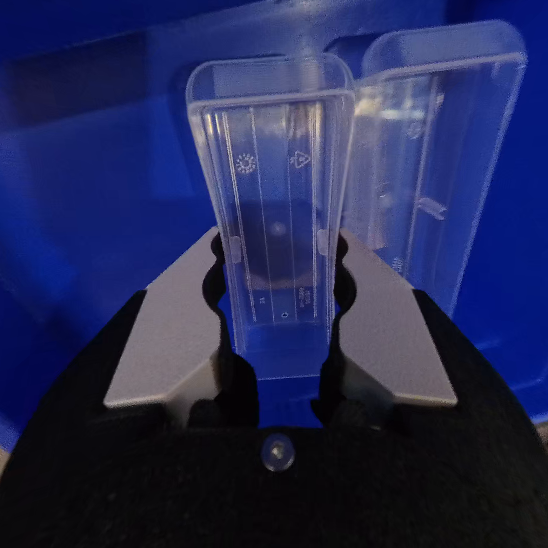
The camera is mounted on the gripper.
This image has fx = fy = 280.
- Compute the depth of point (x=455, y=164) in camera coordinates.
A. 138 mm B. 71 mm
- A. 138 mm
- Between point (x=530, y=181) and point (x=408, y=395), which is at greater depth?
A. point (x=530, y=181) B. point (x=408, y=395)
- A. point (x=530, y=181)
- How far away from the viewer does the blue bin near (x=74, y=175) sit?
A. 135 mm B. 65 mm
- A. 135 mm
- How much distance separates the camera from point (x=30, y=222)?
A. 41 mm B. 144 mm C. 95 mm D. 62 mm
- B. 144 mm
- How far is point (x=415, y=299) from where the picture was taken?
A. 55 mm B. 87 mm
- B. 87 mm
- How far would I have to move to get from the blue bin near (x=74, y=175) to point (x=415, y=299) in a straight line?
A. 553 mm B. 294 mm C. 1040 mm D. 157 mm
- D. 157 mm
